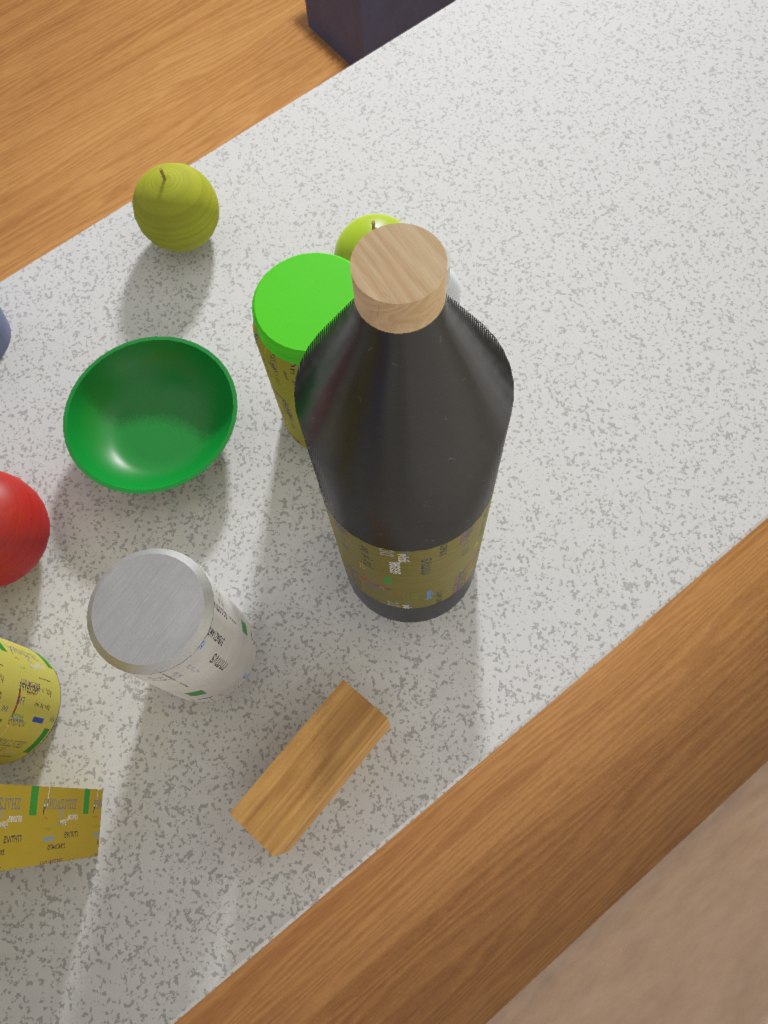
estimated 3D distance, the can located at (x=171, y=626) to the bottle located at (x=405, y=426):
18.7 cm.
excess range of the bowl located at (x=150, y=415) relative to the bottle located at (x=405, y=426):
29.5 cm.
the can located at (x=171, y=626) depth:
40.2 cm.
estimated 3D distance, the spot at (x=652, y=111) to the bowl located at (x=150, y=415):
47.9 cm.
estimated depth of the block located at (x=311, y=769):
44.2 cm.
